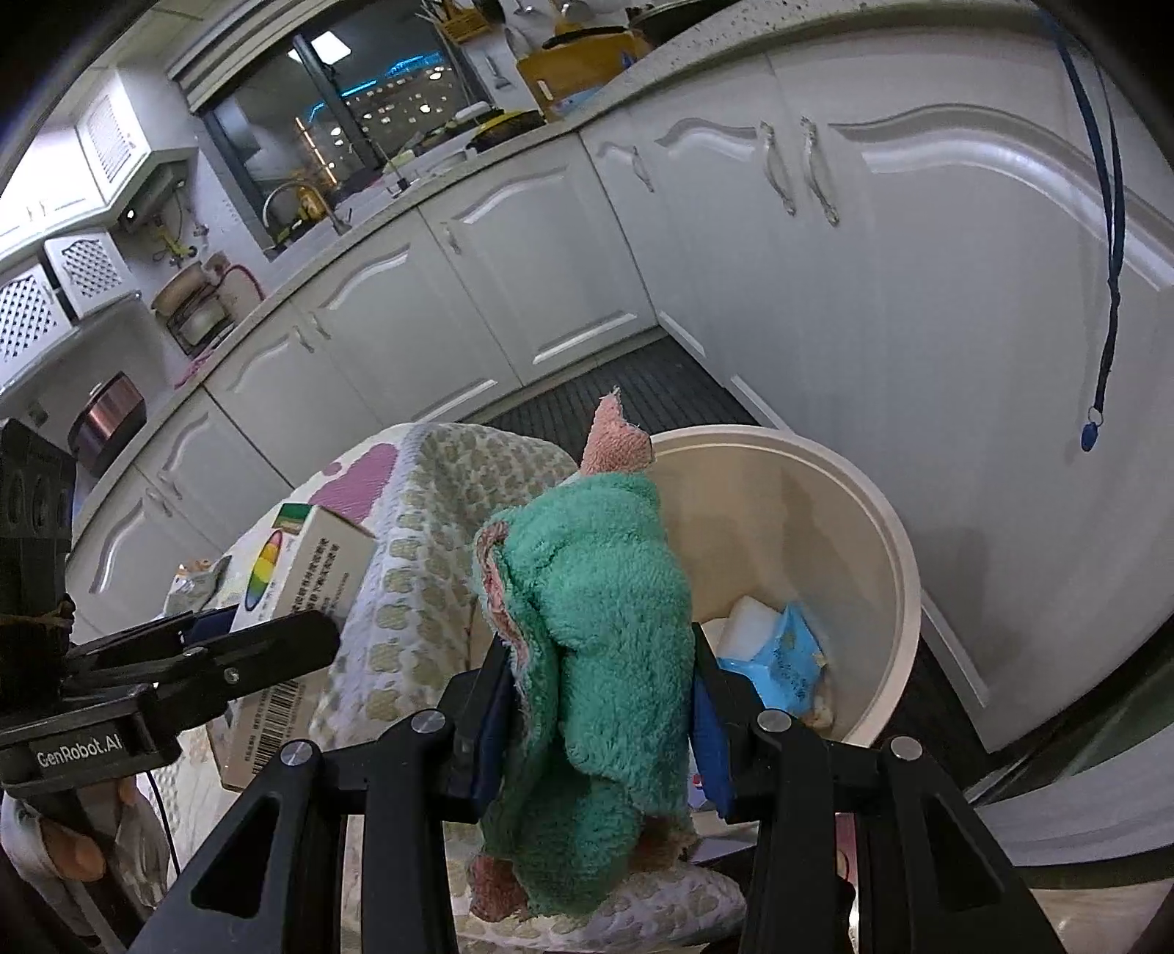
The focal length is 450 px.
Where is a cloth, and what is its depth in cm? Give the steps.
Position in the image: (585, 588)
Edges: (511, 656), (692, 659)
Apparent size = √((692 − 511)² + (659 − 656)²) = 181 px
Actual size ≈ 4.0 cm
Distance from the camera = focal length × actual size / apparent size = 450 × 4.0 / 181 = 9.9 cm
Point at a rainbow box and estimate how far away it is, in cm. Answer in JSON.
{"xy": [312, 564], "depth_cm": 12.6}
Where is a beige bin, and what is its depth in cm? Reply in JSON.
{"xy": [768, 514], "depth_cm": 33.6}
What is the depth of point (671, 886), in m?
0.174
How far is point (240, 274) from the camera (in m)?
1.228
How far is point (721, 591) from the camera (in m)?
0.433
